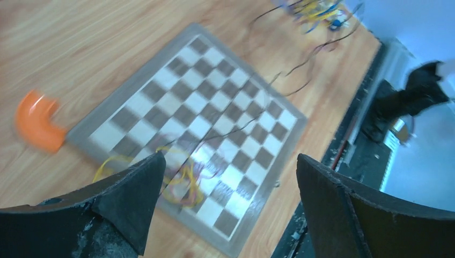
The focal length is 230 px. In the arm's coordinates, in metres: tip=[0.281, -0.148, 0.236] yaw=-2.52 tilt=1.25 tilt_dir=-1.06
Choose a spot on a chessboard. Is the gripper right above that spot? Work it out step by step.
Chessboard: pixel (196, 105)
Spot straight below the gripper: (181, 188)
Offset right in the picture ≈ 0.013 m
Offset up in the picture ≈ 0.132 m
Picture right, in the arm's axes = (cos(yaw), sin(yaw)) = (cos(-2.52), sin(-2.52)) = (-0.813, -0.582)
Picture up, in the arm's axes = (-sin(yaw), cos(yaw)) = (0.582, -0.813)
Move = offset right × picture right + offset up × picture up = 0.013 × (-0.813, -0.582) + 0.132 × (0.582, -0.813) = (0.066, -0.115) m
Target = tip + move = (0.281, -0.148) + (0.066, -0.115) = (0.347, -0.263) m
Distance to move = √(0.066² + (-0.115)²) = 0.133 m
Lined up (within 0.02 m)? 0.133 ≥ 0.02, so no
